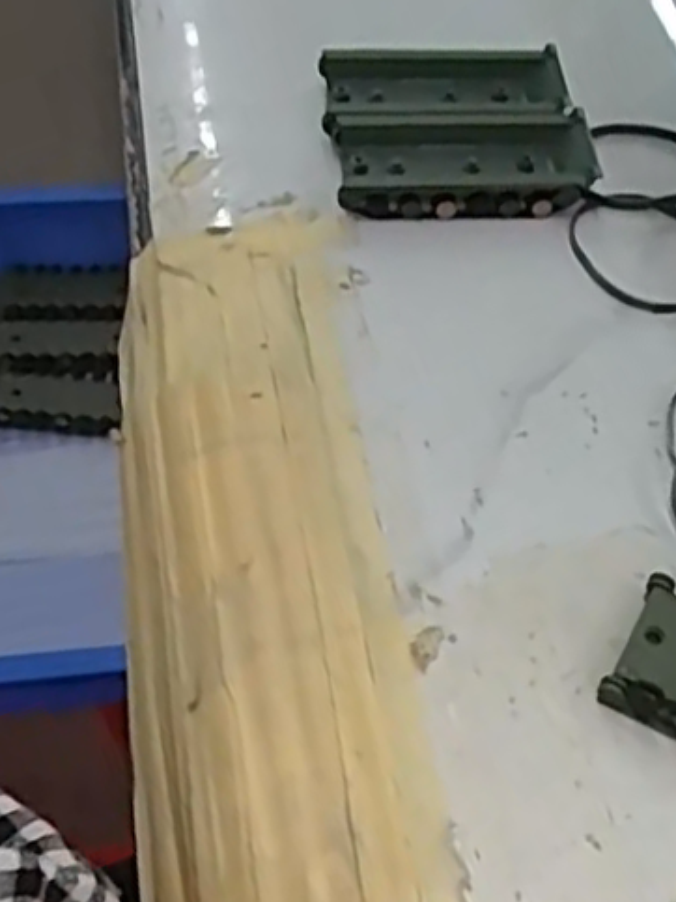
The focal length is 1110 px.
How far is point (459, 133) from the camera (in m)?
0.442
